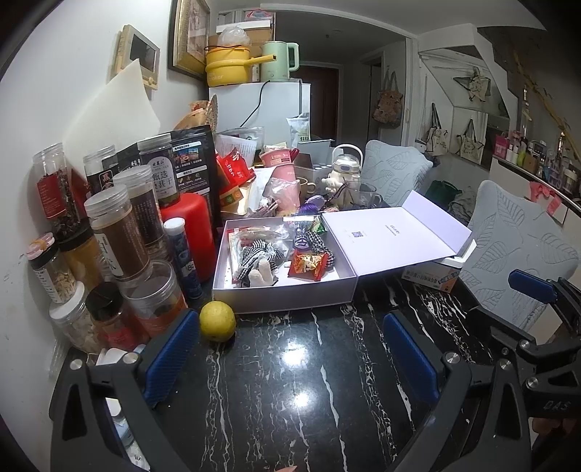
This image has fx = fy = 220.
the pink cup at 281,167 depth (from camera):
561 millimetres
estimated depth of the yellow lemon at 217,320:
276 millimetres
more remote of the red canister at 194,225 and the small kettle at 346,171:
the small kettle
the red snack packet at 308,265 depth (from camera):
401 millimetres
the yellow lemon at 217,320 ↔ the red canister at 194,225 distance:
162 millimetres
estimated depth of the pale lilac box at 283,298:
335 millimetres
